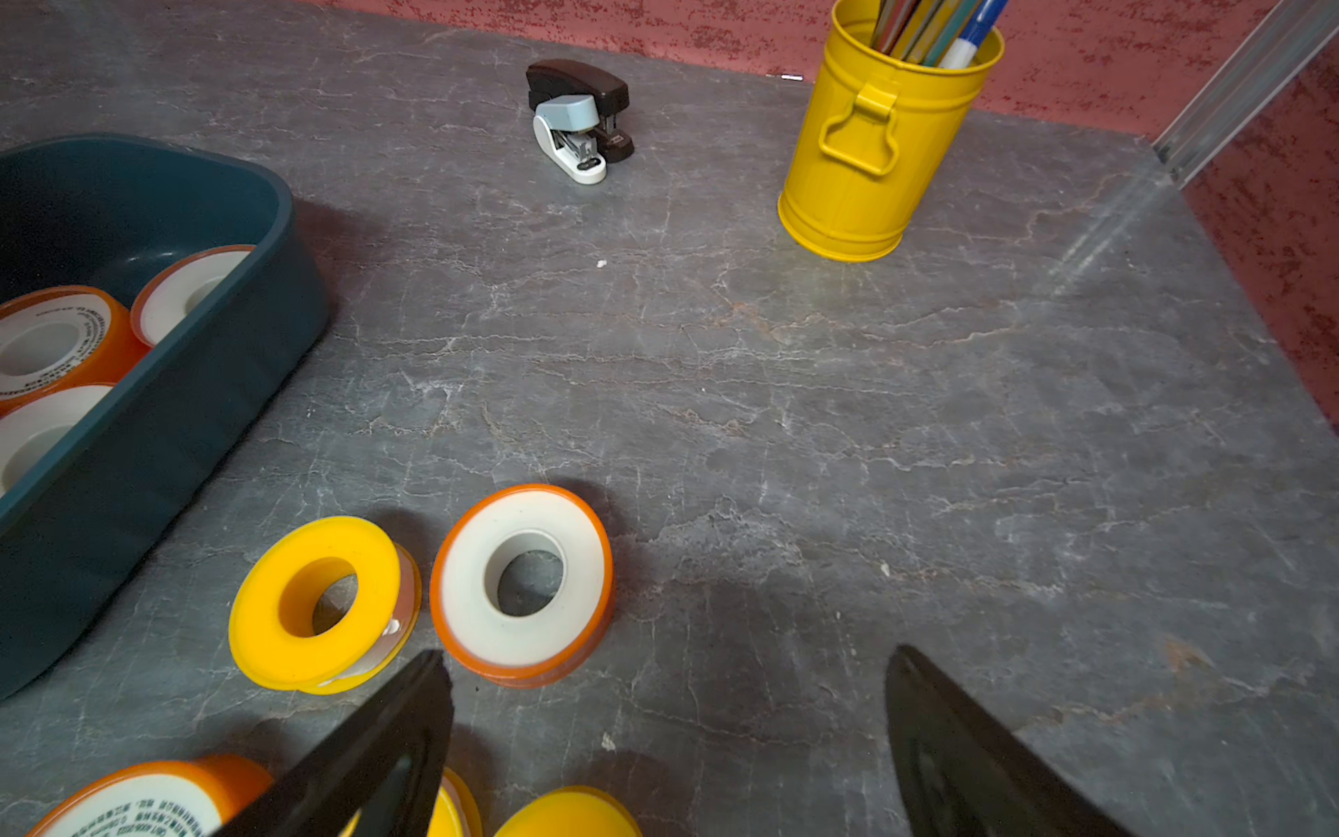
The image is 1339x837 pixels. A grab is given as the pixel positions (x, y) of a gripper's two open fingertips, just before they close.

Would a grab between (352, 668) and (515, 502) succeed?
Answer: No

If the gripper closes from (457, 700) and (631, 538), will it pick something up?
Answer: Yes

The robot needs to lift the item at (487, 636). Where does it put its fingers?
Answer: [[436, 670], [617, 517]]

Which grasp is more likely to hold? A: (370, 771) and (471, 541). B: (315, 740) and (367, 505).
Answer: B

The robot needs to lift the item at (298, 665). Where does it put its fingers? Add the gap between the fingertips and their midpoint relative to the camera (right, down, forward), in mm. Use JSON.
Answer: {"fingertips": [[271, 725], [404, 514]], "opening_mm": 80, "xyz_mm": [-129, 76, 192]}

